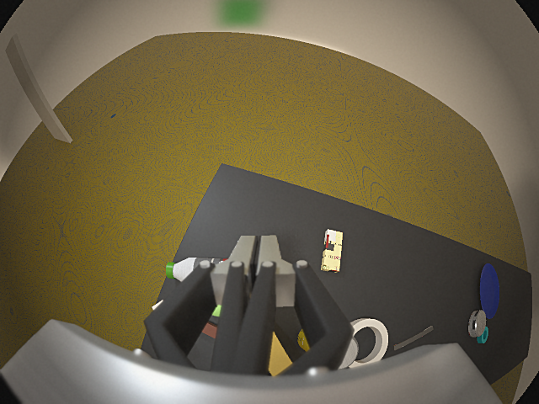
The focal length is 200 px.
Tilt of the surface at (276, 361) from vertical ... 90°
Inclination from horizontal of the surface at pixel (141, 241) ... 0°
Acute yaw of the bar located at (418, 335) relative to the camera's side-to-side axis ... 5°
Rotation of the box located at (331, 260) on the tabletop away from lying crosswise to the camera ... 78°
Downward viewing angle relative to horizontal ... 61°
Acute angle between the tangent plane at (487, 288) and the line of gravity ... 90°
